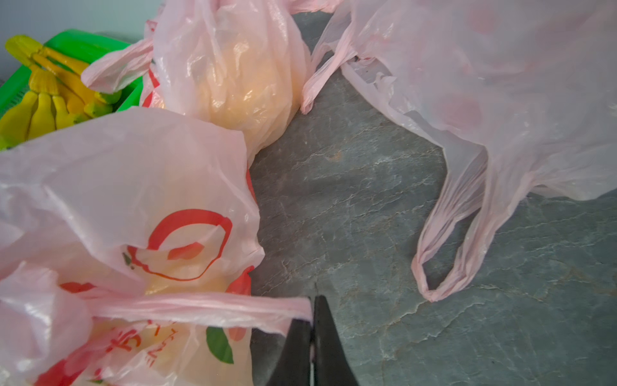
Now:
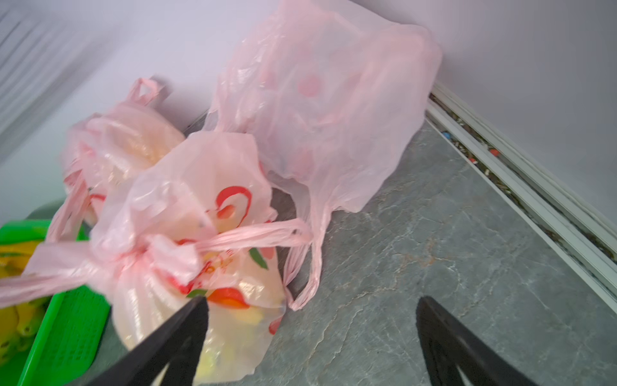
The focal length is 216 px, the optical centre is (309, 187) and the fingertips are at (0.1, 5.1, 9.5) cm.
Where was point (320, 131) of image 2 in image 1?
[494, 80]
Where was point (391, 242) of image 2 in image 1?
[552, 244]
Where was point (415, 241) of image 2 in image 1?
[594, 258]
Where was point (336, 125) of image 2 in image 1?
[525, 77]
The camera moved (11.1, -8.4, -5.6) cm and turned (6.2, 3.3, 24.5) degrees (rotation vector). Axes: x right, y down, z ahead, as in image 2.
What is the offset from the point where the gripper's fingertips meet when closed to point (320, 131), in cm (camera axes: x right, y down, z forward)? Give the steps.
In image 1: (494, 80)
Lens distortion: small
Corrected for the turn = (494, 80) rotated by (-6.2, -3.3, -24.5) degrees = (414, 54)
Parallax in x = 414 - 320 = 94 px
Pixels from centre = 414 - 309 = 105 px
Depth = (focal length × move right - pixels from centre × move ahead) / parallax = (216 × 11.1 - 105 × (-5.6)) / 94 = (2397.6 - (-588)) / 94 = 2985.6 / 94 = 31.8 cm
Right of the camera ≈ 1.5 cm
Down from the camera ≈ -7.8 cm
From the fingertips = (right, down, depth) - fingertips = (1.5, -7.8, 31.8) - (0.1, 5.1, 9.5) = (1.4, -12.9, 22.3) cm
Between the fingers? no
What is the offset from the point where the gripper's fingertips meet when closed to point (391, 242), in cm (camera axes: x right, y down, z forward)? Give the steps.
In image 1: (552, 244)
Lens distortion: small
Corrected for the turn = (552, 244) rotated by (-6.2, -3.3, -24.5) degrees = (534, 165)
Parallax in x = 534 - 391 = 143 px
Pixels from centre = 534 - 309 = 225 px
Depth = (focal length × move right - pixels from centre × move ahead) / parallax = (216 × 11.1 - 225 × (-5.6)) / 143 = (2397.6 - (-1260)) / 143 = 3657.6 / 143 = 25.6 cm
Right of the camera ≈ 9.6 cm
Down from the camera ≈ 6.0 cm
From the fingertips = (right, down, depth) - fingertips = (9.6, 6.0, 25.6) - (0.1, 5.1, 9.5) = (9.5, 0.9, 16.1) cm
Between the fingers? no
